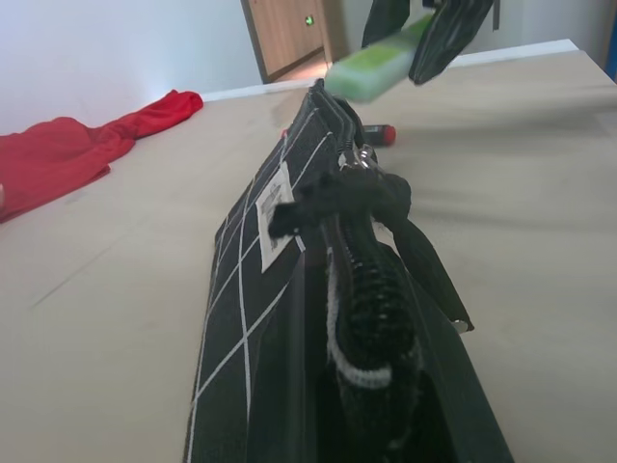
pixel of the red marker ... column 380, row 132
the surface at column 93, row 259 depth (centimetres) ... 28.8
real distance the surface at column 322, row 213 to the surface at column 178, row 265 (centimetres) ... 19.4
